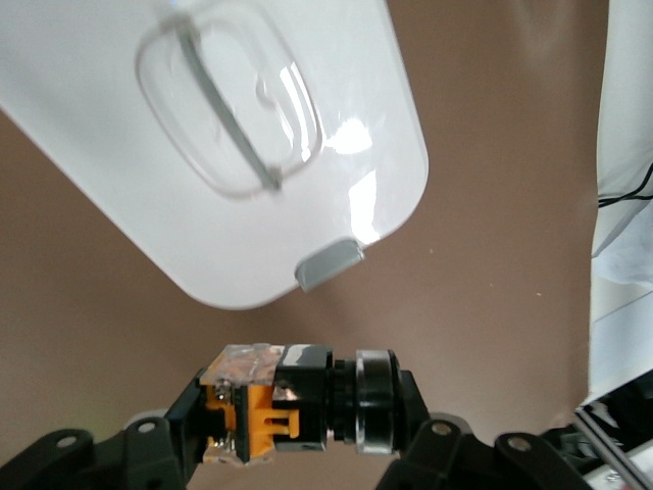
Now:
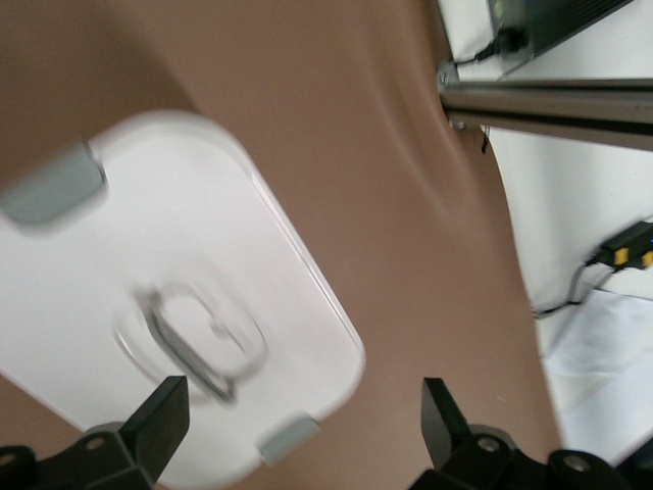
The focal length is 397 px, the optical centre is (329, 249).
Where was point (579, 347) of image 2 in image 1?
[633, 250]
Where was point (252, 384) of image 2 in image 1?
[297, 183]
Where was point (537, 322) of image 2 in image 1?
[597, 212]
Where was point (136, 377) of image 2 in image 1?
[163, 145]
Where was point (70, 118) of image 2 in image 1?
out of view
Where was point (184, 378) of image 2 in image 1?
on the gripper
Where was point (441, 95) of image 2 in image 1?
out of view
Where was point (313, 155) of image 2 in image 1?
out of view
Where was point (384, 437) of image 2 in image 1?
[412, 313]
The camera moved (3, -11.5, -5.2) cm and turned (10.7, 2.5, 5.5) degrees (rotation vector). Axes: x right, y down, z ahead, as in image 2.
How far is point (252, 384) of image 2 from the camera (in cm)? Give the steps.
Match in image 1: (297, 183)
Lens distortion: small
Without the rotation = (297, 183) rotated by (-10.7, -2.5, -5.5) degrees = (277, 262)
Parallax in y = 262 - 384 = -122 px
Pixels from centre = 262 - 249 = 13 px
Depth = (focal length × move down - pixels from centre × move ahead) / parallax = (397 × (-11.5) - 13 × (-5.2)) / (-122) = (-4565.5 - (-67.6)) / (-122) = -4497.9 / (-122) = 36.9 cm
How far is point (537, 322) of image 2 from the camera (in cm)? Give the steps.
Match in image 1: (597, 212)
Lens distortion: small
Without the rotation = (597, 212) rotated by (-10.7, -2.5, -5.5) degrees = (570, 262)
Parallax in y = 262 - 322 = -60 px
Pixels from centre = 262 - 249 = 13 px
Depth = (focal length × move down - pixels from centre × move ahead) / parallax = (397 × (-11.5) - 13 × (-5.2)) / (-60) = (-4565.5 - (-67.6)) / (-60) = -4497.9 / (-60) = 75.0 cm
